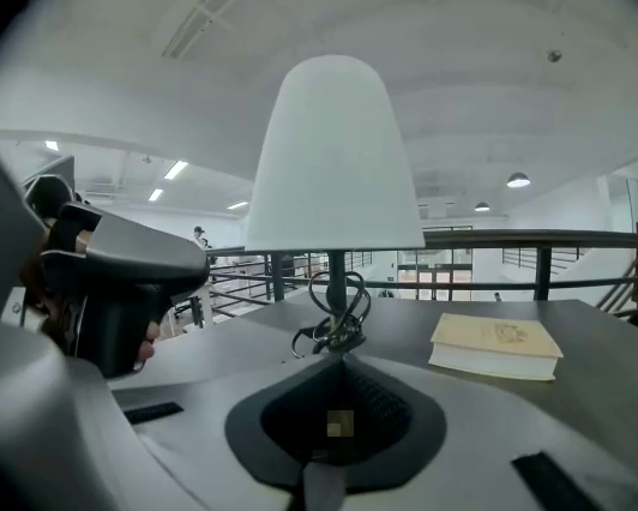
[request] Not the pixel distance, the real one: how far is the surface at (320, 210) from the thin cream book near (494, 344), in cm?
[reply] 34.4 cm.
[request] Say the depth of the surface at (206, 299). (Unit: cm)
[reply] 127.9 cm.
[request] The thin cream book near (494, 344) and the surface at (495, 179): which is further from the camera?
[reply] The surface at (495, 179).
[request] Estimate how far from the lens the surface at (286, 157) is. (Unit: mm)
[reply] 126 mm.
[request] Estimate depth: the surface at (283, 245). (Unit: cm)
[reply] 11.6 cm.
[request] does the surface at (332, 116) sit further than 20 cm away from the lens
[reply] No.
